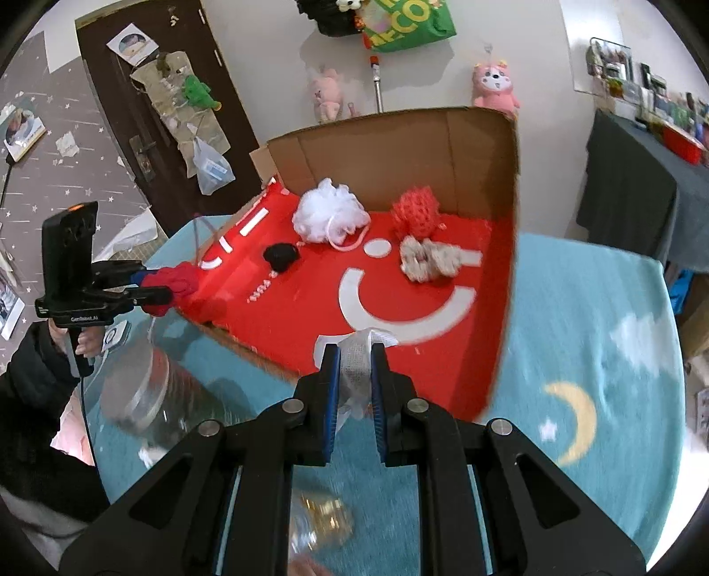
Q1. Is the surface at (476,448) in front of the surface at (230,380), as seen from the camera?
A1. Yep.

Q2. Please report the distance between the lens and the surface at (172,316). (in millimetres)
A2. About 360 mm.

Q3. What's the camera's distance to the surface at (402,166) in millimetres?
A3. About 311 mm.

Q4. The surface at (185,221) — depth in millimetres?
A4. About 1252 mm.

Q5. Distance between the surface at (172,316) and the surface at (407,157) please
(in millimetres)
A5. About 407 mm.

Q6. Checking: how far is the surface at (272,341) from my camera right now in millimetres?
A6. About 259 mm.

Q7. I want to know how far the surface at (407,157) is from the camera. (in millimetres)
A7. About 298 mm.

